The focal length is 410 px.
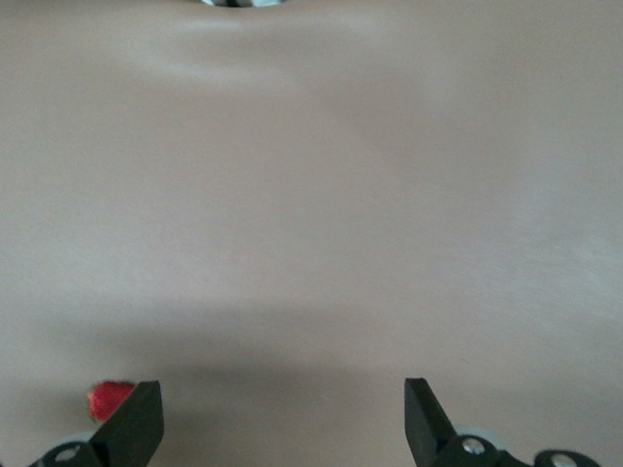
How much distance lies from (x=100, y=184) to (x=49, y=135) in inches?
3.16

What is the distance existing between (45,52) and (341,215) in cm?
34.7

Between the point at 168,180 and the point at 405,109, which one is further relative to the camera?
the point at 168,180

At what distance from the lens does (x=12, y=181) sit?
1.298ft

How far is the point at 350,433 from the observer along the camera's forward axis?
299 mm

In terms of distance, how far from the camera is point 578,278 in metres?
0.29

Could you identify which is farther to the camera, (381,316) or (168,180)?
(168,180)

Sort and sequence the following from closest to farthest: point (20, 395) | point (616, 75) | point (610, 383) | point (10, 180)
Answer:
point (610, 383)
point (616, 75)
point (20, 395)
point (10, 180)

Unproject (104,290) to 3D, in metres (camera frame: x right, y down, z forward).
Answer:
(-0.181, 0.050, 0.358)

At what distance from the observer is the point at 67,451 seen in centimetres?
10.3

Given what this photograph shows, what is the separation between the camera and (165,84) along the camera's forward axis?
378mm

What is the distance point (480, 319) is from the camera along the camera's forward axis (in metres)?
0.30

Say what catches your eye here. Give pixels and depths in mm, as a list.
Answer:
- strawberry (107,399): 329 mm

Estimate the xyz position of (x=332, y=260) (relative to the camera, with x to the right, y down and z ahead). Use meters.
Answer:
(0.016, 0.021, 0.323)

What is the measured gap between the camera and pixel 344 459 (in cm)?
29.6

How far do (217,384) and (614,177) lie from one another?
0.34 meters

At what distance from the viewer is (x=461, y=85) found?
32.7 centimetres

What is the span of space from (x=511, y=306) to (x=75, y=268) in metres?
0.36
